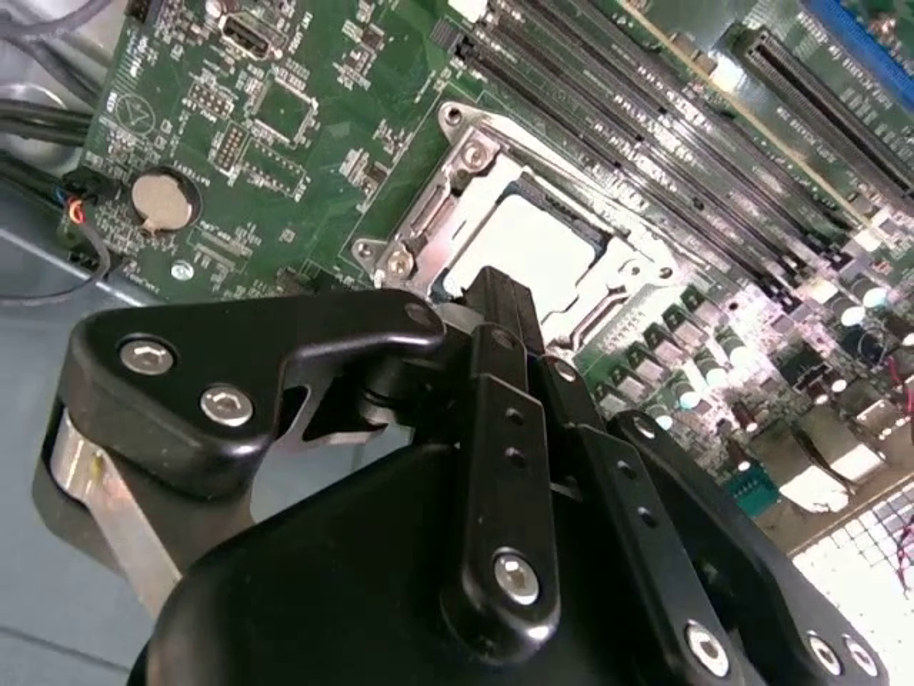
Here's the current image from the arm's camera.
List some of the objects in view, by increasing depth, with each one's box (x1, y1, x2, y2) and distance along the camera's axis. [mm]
- blue plastic slot: [801, 0, 914, 111], 159 mm
- black memory slot: [737, 30, 914, 212], 162 mm
- black memory slot: [523, 0, 831, 254], 167 mm
- black memory slot: [497, 29, 807, 286], 168 mm
- black memory slot: [458, 46, 773, 293], 169 mm
- green circuit board: [81, 0, 914, 480], 184 mm

